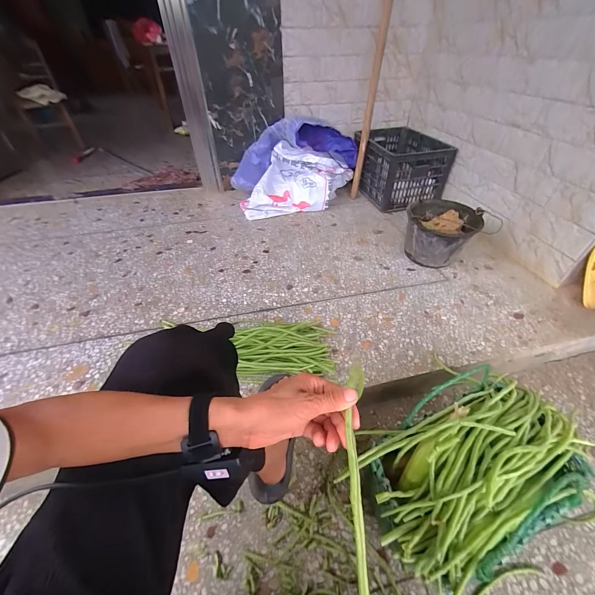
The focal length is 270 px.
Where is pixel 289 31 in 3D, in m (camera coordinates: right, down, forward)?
(-0.036, -1.181, 1.219)

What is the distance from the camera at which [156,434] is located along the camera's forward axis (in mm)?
274

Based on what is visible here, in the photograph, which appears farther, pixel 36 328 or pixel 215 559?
pixel 36 328

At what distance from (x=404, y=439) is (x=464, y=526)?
5.48 inches

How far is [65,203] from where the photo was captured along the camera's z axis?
4.643ft

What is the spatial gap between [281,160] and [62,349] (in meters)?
1.244

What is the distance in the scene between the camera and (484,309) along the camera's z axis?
3.019ft

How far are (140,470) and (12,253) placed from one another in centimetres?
134.7

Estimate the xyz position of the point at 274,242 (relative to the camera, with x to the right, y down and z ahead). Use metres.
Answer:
(-0.104, -0.245, 1.229)

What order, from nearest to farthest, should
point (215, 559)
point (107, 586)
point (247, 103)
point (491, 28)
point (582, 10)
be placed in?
point (107, 586), point (215, 559), point (582, 10), point (491, 28), point (247, 103)

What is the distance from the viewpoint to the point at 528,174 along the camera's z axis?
997 millimetres

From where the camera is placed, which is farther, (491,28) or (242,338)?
(491,28)

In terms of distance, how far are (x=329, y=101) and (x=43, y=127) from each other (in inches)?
80.76

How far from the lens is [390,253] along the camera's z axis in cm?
116.7

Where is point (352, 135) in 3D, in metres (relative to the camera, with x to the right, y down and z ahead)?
(0.302, -0.892, 1.514)

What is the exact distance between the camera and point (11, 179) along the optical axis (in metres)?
1.681

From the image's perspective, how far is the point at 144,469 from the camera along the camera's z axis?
0.316 metres

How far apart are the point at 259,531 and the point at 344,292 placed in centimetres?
71.2

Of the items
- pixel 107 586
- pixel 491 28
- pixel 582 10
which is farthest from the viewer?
pixel 491 28

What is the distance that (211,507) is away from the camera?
63.7cm

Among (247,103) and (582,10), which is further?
(247,103)

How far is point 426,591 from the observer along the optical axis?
54.2 cm

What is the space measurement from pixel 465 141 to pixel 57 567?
170.0 cm
